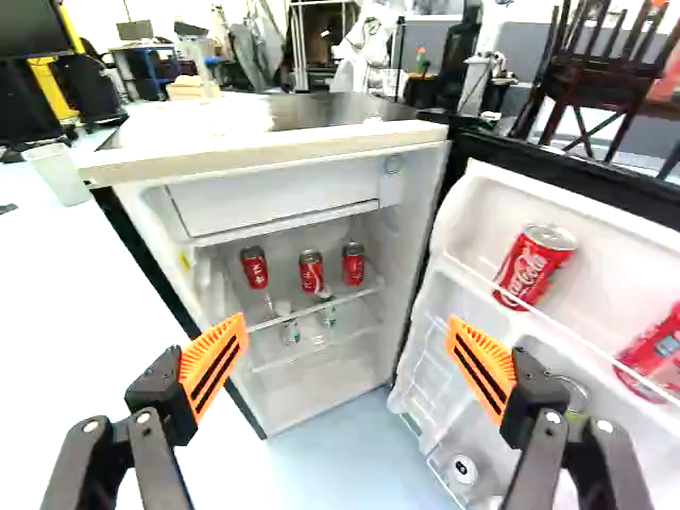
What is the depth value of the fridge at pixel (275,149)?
Approx. 288 millimeters
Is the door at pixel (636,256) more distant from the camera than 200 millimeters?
Yep
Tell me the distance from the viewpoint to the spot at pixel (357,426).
Approx. 759 millimeters
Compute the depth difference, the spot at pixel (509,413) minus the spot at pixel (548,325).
Approx. -197 millimeters
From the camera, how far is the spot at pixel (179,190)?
Approx. 340 millimeters
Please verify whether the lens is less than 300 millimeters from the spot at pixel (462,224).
Nope
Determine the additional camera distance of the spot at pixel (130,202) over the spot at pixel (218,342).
Approx. 119 millimeters
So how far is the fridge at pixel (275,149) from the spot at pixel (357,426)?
Approx. 780 millimeters
